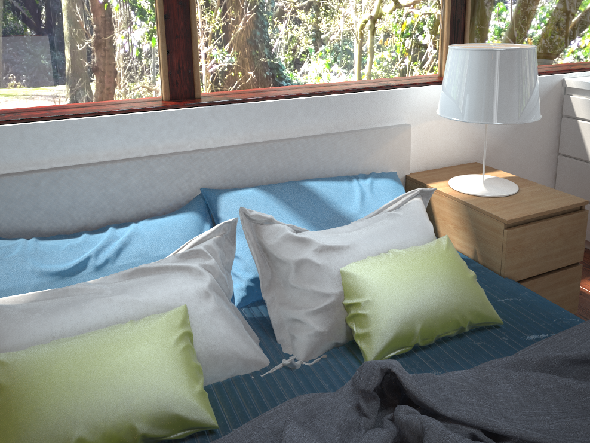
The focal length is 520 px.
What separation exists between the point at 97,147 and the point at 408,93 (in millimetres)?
1324

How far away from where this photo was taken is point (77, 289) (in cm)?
146

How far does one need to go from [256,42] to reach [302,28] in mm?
215

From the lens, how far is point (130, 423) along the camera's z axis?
1.21 metres

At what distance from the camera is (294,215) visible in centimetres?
193

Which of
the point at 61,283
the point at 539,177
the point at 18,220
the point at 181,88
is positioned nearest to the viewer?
the point at 61,283

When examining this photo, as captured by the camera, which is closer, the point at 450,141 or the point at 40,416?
the point at 40,416

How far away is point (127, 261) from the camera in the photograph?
1.66m

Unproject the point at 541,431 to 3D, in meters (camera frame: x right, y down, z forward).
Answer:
(0.48, 0.40, 1.11)

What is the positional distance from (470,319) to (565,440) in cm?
52

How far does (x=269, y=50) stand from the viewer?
208 cm

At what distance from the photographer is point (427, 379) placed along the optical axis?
125cm

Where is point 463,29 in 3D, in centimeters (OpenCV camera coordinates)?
(83, -93, 244)

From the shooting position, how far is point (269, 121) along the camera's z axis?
6.68 feet

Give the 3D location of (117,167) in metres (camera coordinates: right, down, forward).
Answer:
(-0.62, -0.19, 1.82)

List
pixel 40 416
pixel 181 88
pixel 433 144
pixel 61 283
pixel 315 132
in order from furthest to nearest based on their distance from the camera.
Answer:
pixel 433 144 > pixel 315 132 > pixel 181 88 > pixel 61 283 > pixel 40 416

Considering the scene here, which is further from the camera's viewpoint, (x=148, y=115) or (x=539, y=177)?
(x=539, y=177)

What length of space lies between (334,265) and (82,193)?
35.3 inches

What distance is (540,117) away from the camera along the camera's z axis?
1.99 metres

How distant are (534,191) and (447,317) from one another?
0.89 meters

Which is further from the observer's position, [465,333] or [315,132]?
[315,132]

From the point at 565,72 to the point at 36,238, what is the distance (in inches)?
102

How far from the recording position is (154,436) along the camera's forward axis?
123 cm
